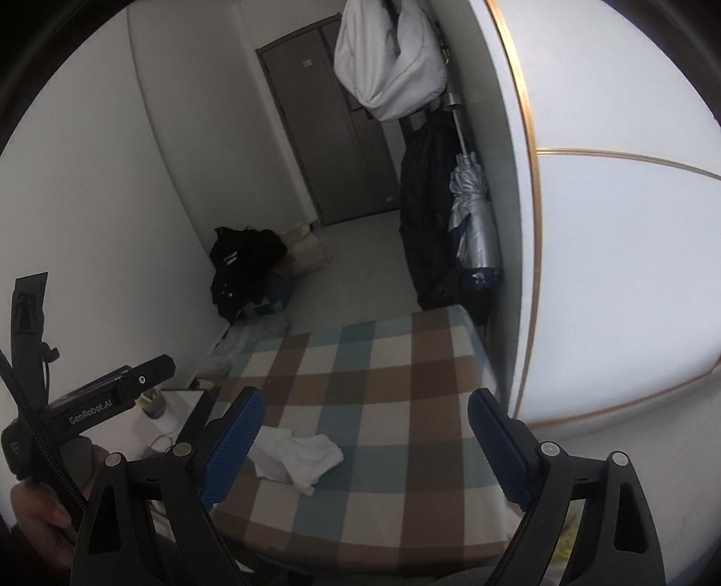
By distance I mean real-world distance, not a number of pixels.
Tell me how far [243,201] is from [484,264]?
1.76 meters

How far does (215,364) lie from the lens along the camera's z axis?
1079mm

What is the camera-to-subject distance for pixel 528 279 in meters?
0.30

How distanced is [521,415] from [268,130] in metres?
2.61

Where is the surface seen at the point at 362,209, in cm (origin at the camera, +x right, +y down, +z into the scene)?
(-5.2, -98.8, 252.3)

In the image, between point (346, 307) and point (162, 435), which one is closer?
point (162, 435)

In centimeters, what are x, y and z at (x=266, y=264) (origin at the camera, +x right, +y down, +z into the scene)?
(-51.8, -24.9, 135.3)

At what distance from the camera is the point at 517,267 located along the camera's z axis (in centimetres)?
32.0

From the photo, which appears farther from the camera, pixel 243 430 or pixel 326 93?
pixel 326 93

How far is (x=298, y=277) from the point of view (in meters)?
1.82

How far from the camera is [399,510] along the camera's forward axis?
0.24 metres

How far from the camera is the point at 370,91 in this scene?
0.35 metres

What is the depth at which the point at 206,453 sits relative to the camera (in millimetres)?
66

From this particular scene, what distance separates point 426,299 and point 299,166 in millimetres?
2333

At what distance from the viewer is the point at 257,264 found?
1301 mm

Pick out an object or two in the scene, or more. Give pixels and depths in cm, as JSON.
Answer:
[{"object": "white tissues", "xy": [302, 455], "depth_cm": 29.2}, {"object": "cloth", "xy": [405, 369], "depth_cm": 39.2}]

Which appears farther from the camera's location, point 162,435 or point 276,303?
point 276,303

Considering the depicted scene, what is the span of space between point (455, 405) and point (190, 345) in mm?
1280
